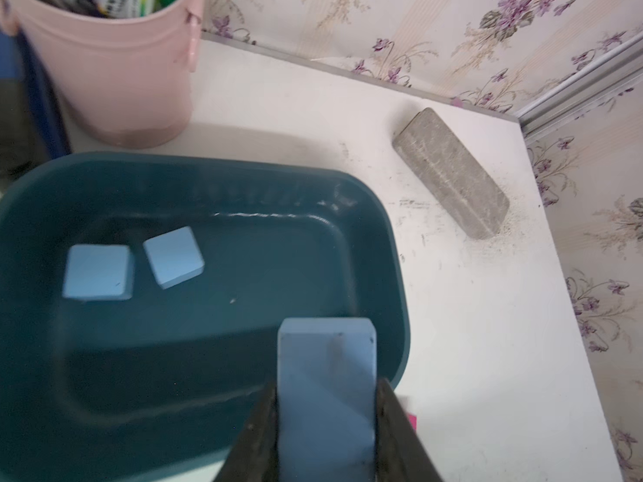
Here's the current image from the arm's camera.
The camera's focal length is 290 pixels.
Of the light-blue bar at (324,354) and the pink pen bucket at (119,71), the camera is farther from the pink pen bucket.
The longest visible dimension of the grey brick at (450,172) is 163 millimeters.
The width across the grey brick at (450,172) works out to 69 millimeters.
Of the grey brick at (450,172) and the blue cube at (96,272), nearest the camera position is the blue cube.
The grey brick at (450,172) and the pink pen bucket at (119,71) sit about 317 millimeters from each other.
